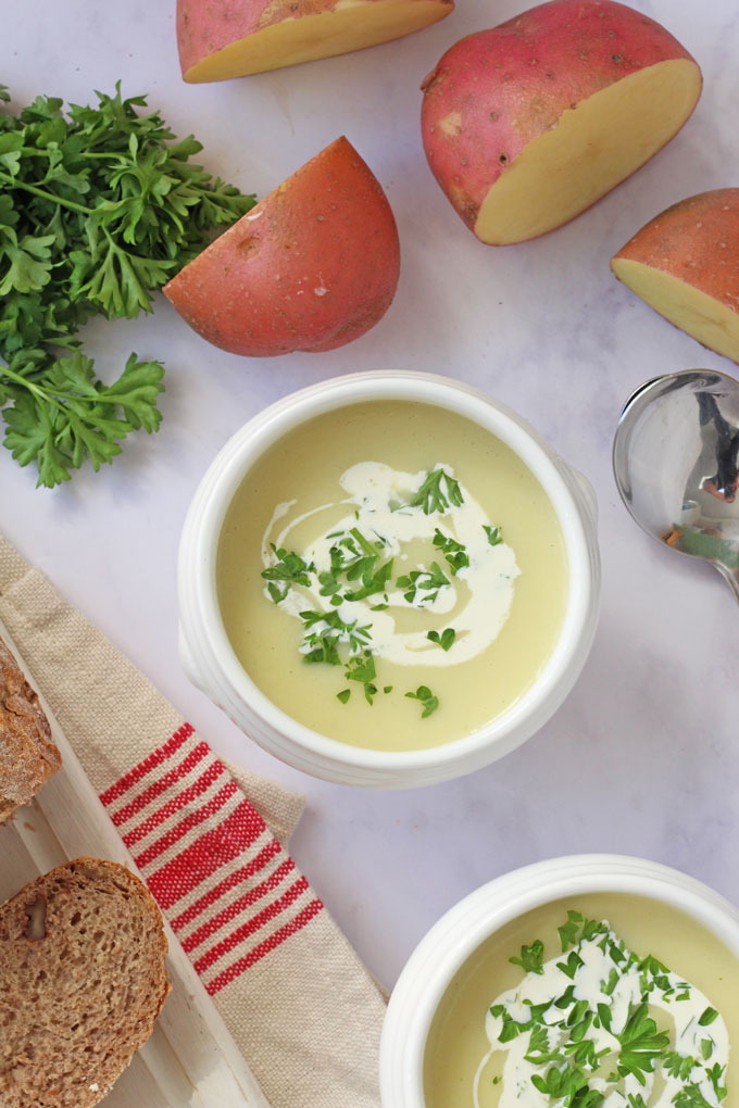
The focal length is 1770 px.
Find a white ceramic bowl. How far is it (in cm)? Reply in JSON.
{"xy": [298, 737], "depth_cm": 52.9}
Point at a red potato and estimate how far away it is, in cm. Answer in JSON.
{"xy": [297, 264], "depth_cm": 57.8}
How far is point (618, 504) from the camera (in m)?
0.629
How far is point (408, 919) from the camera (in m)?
0.624
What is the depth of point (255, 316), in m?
0.585
